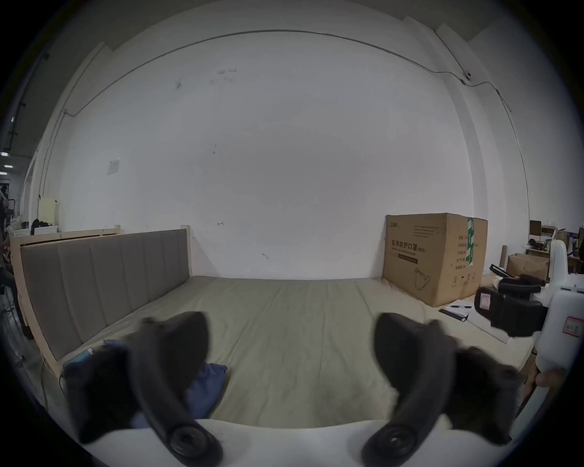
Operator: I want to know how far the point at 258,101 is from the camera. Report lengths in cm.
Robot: Maybe 111.8 cm.
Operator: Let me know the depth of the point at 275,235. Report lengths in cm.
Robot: Somewhere near 119.8 cm.
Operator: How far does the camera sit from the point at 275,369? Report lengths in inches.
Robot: The point at 275,369 sits about 15.1 in away.
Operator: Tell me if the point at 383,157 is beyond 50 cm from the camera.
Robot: yes
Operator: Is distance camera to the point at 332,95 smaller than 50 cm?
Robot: no
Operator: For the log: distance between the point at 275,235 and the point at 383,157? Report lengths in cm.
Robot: About 107.1 cm, straight-line.
